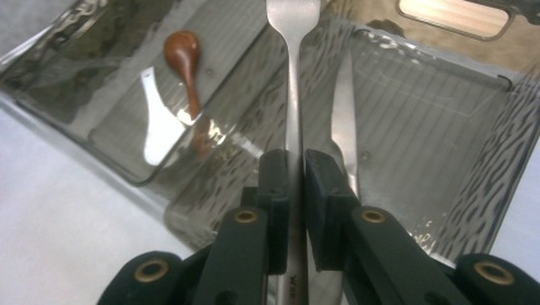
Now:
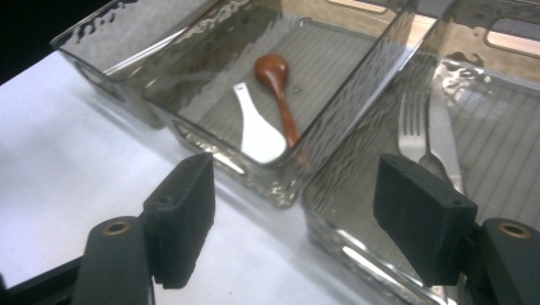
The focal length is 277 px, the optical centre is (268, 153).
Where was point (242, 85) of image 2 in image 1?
[150, 71]
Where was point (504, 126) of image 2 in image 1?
[413, 104]
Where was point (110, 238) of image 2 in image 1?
on the gripper
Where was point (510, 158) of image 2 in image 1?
[412, 139]
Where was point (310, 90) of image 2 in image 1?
[223, 72]
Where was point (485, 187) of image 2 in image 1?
[384, 172]
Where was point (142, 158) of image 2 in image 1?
[49, 159]
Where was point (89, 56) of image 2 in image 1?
out of view
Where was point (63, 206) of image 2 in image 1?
out of view
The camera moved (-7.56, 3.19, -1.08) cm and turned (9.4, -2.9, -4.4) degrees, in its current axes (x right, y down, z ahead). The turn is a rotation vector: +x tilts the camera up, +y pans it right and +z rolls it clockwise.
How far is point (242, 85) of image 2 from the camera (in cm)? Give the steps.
In image 1: (150, 71)
Lens distortion: small
Without the rotation = (150, 71) rotated by (-9.4, 2.9, 4.4) degrees = (175, 112)
Shift in x = 175 − 242 = -67 px
Pixels from centre = 175 − 268 = -93 px
Depth = (focal length × move right − pixels from centre × move ahead) ÷ shift = (277 × (-7.56) − (-93) × (-1.08)) ÷ (-67) = (-2094.12 − 100.44) ÷ (-67) = -2194.56 ÷ (-67) = 32.8 cm
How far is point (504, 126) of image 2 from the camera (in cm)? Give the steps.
In image 1: (413, 104)
Lens distortion: small
Without the rotation = (413, 104) rotated by (-9.4, 2.9, 4.4) degrees = (431, 161)
Shift in x = 431 − 504 = -73 px
Pixels from centre = 431 − 268 = 163 px
Depth = (focal length × move right − pixels from centre × move ahead) ÷ shift = (277 × (-7.56) − 163 × (-1.08)) ÷ (-73) = (-2094.12 − (-176.04)) ÷ (-73) = -1918.08 ÷ (-73) = 26.3 cm
